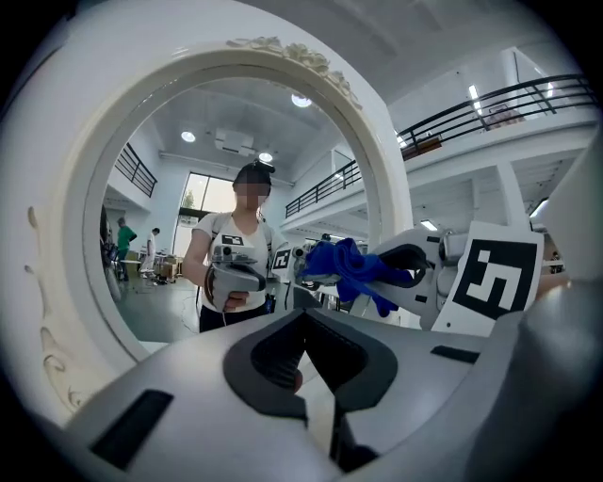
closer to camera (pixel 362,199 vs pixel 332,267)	pixel 332,267
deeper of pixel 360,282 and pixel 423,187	pixel 423,187
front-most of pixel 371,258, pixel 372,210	pixel 371,258
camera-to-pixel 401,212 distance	26.2 centimetres
